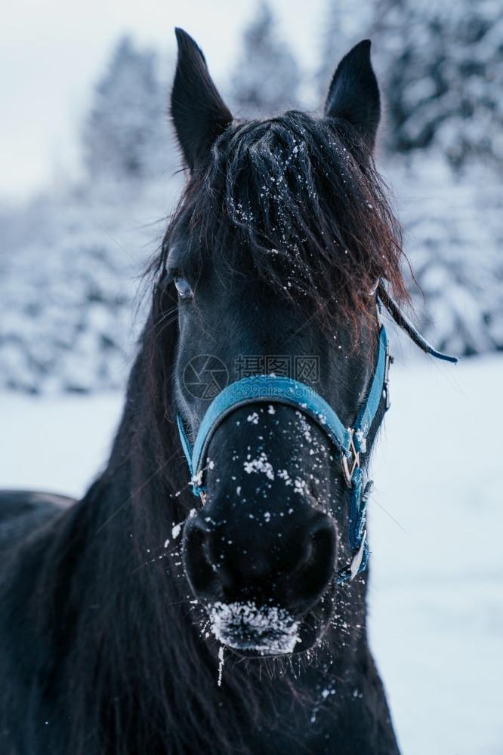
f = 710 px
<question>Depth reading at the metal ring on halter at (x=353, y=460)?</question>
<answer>Around 72.2 cm.</answer>
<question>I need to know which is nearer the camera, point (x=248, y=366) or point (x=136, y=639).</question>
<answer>Point (x=248, y=366) sits closer.</answer>
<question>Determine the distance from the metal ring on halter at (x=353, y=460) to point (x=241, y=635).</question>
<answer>Straight line: 21.2 cm.</answer>
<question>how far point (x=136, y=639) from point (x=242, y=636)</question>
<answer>I get 23.1 cm.</answer>
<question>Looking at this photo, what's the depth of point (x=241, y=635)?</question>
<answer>It's 60.1 cm away.</answer>
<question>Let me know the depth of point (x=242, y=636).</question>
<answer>The camera is 60.1 cm from point (x=242, y=636).</answer>
